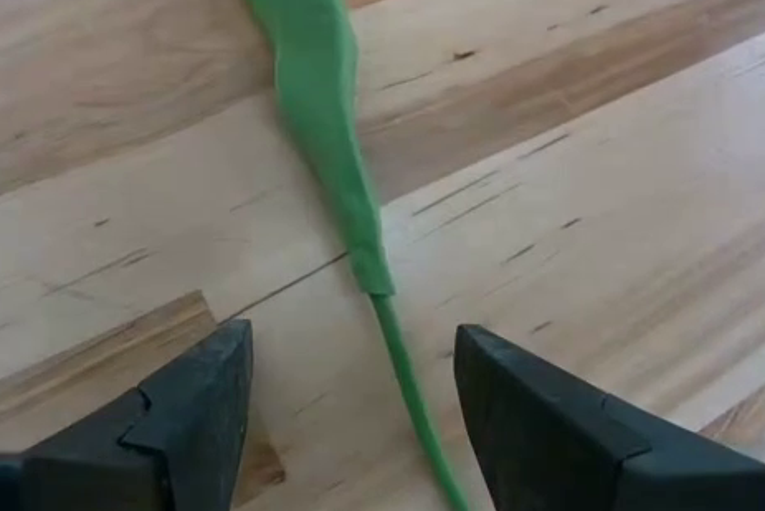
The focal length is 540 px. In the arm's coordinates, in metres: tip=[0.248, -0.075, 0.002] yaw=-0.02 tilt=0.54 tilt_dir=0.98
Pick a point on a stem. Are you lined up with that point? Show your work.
Stem: at (351, 237)
Going straight down, the gripper lands at: (345, 347)
Error right in the picture ≈ 0.000 m
Error up in the picture ≈ 0.024 m
Picture right, in the arm's axes = (cos(yaw), sin(yaw)) = (cos(-0.02), sin(-0.02)) = (1.000, -0.020)
Picture up, in the arm's axes = (-sin(yaw), cos(yaw)) = (0.020, 1.000)
Move = error right × picture right + error up × picture up = 0.000 × (1.000, -0.020) + 0.024 × (0.020, 1.000) = (0.000, 0.024) m
Goal = tip + move = (0.248, -0.075) + (0.000, 0.024) = (0.248, -0.051) m
Distance to move = √(0.000² + 0.024²) = 0.024 m
Lined up (within 0.02 m)? 0.024 ≥ 0.02, so no
